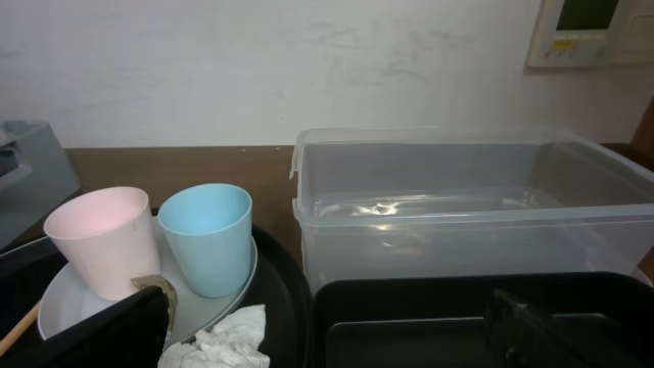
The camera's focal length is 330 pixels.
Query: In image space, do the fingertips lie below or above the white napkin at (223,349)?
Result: In the 2D image, the fingertips are above the white napkin at (223,349).
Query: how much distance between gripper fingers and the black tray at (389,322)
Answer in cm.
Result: 21.7 centimetres, roughly.
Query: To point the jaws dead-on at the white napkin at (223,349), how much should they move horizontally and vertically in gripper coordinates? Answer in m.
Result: It's 0.071 metres left and 0.130 metres down in the gripper's frame.
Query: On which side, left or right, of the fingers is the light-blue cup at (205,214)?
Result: Looks like left.
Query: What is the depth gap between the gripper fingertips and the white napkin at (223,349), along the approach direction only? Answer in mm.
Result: About 89 millimetres, forward only.
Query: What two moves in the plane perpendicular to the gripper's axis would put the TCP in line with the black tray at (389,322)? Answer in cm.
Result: In the gripper's frame, pointing the fingers straight at the black tray at (389,322) calls for a shift of 5.6 centimetres right and 15.7 centimetres down.
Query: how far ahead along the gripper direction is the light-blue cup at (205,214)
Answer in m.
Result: 0.205 metres forward.
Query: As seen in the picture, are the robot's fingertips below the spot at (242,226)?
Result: Yes.
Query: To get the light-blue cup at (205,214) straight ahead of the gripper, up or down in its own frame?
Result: It's down in the gripper's frame.
